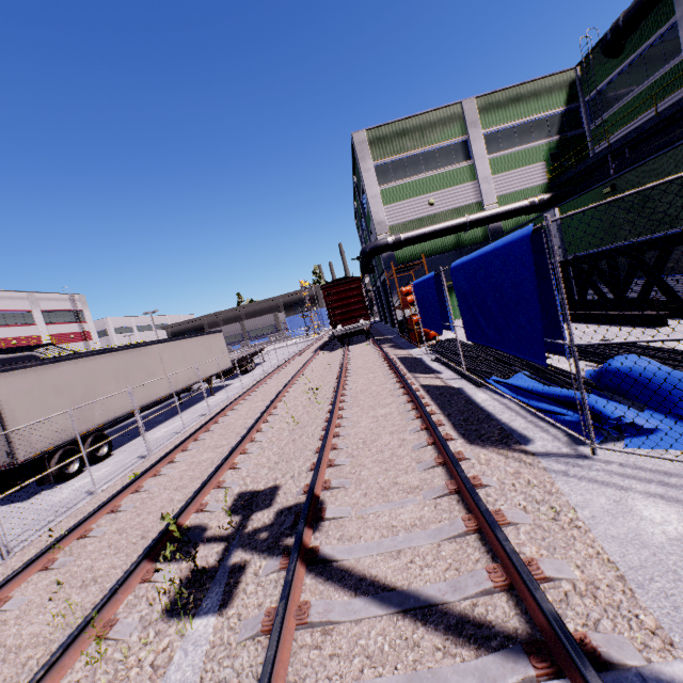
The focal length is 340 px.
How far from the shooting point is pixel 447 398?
8.09 m

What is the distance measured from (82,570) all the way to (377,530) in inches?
166

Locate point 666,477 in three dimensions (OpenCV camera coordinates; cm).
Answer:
(366, 153, 385)

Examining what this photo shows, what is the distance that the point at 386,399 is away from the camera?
9.14 meters

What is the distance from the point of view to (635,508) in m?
3.52

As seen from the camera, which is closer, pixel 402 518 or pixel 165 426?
pixel 402 518

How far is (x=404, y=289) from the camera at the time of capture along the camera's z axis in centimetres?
1794

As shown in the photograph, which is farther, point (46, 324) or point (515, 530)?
point (46, 324)

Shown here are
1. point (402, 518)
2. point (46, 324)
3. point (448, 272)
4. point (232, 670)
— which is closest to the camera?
point (232, 670)

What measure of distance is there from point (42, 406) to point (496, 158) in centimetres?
2915

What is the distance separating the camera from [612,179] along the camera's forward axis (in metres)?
13.2

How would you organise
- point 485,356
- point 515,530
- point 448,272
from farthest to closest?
point 448,272 → point 485,356 → point 515,530

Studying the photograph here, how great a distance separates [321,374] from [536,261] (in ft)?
41.8

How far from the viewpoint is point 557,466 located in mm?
4559

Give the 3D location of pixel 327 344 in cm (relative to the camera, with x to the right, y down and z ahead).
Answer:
(-138, 26, 3269)

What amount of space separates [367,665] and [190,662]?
5.53 feet

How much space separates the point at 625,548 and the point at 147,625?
15.5 ft

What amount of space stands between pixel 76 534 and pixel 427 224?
25335 millimetres

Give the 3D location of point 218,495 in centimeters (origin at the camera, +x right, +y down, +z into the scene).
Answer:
(-217, 271, 600)

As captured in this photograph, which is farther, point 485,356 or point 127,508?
point 485,356

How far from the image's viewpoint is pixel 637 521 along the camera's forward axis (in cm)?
336

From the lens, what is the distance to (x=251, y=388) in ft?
53.2

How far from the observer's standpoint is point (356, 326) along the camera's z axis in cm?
2498
